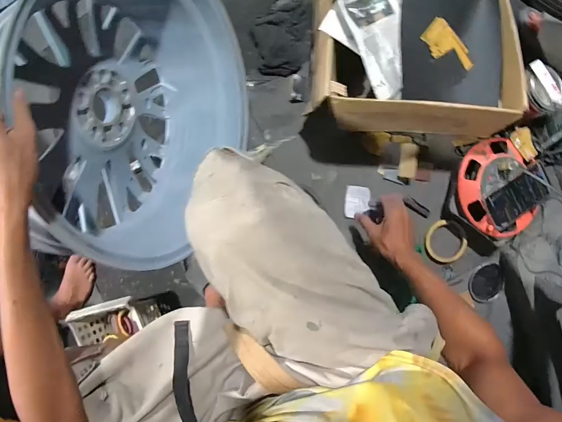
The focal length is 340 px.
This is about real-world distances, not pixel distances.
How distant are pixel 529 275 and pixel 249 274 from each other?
0.62m

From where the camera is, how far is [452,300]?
0.44 metres

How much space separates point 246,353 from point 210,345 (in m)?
0.10

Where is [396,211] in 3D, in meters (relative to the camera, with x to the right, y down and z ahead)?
(0.211, 0.002, 0.601)

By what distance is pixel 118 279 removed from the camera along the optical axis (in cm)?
88.2

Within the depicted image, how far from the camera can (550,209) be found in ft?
2.09

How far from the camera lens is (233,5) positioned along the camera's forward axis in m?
0.78

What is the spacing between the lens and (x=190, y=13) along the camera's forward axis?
1.967 ft

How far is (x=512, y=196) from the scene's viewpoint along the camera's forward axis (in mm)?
564

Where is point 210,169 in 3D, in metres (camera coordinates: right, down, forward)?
(-0.065, -0.038, 0.313)

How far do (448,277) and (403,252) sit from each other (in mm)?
217

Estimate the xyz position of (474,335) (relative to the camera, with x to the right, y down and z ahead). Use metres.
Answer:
(0.251, 0.167, 0.378)

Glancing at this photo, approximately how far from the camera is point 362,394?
30.9cm

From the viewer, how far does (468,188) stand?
600 mm

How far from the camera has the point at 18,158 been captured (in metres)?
0.24
